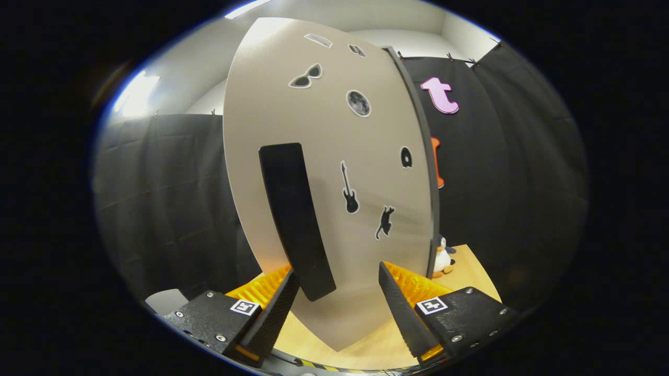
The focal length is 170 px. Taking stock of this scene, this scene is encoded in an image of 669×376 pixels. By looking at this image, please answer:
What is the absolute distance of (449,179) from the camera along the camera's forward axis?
0.73 metres

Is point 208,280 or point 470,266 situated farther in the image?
point 208,280

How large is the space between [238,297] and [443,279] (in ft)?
2.23

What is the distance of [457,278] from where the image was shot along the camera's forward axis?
0.45m

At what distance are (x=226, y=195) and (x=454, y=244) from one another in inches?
56.59

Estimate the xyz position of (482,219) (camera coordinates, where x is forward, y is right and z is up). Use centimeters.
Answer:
(67.6, 76.9, -15.3)

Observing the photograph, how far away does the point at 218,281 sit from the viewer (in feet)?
2.66

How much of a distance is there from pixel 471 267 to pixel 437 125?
0.76 metres

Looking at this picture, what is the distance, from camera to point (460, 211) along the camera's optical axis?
0.73 meters

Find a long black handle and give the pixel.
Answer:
[296,219]

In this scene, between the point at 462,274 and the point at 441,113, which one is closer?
the point at 462,274

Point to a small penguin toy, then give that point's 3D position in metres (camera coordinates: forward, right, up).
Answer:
[443,257], at (0.564, 0.426, -0.296)

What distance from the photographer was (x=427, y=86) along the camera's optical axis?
633 millimetres

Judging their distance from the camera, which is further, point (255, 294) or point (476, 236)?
point (476, 236)

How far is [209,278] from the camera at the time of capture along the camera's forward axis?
770 millimetres

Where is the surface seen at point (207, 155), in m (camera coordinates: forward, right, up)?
(0.847, -0.867, 0.293)

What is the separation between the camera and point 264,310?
7.2 cm

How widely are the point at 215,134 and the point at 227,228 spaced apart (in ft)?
2.43

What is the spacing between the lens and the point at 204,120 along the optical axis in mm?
791

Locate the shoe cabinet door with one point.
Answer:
(334, 172)
